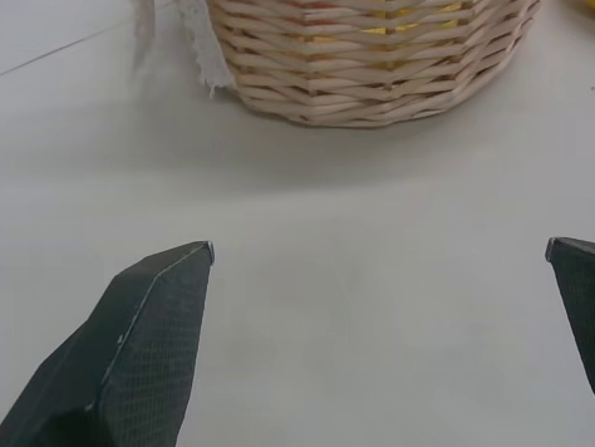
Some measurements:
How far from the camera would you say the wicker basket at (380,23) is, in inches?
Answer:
7.9
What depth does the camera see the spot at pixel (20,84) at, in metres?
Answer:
0.292
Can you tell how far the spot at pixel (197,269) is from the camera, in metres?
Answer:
0.096
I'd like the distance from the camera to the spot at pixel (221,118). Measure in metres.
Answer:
0.260
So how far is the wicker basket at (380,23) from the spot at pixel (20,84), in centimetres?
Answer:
21.4
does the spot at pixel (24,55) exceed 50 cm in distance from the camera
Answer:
No.
